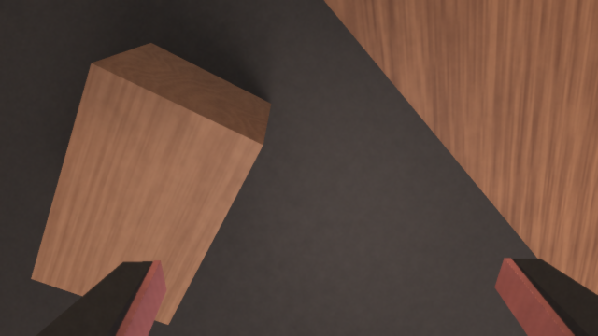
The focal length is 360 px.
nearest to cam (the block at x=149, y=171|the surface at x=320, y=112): The block at x=149, y=171.
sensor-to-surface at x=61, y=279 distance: 14.1 centimeters.
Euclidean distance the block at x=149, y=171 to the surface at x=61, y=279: 6.3 centimeters.
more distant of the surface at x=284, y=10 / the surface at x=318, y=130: The surface at x=318, y=130.
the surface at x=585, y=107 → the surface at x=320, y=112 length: 12.2 centimeters.
